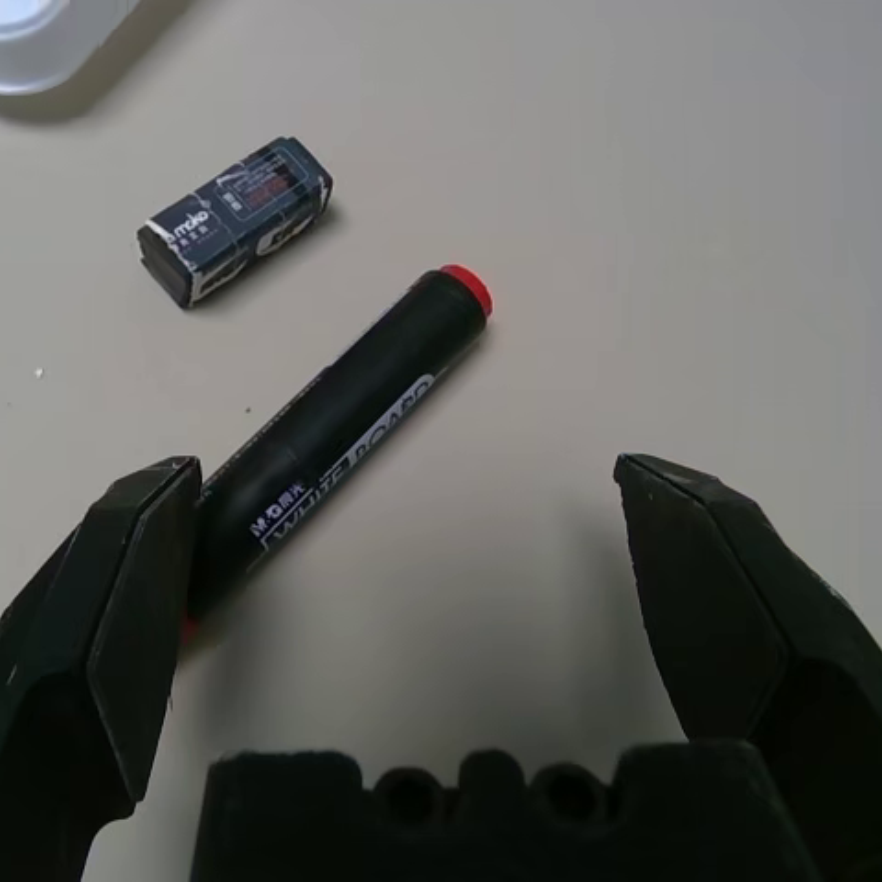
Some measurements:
The estimated width of the block located at (234, 225) is 19 mm.
The true length of the block located at (234, 225), not its pixel size, is 45 mm.
The estimated depth of the marker located at (327, 430) from the camera is 143 mm.
In this image, the depth of the block located at (234, 225) is roughly 154 mm.
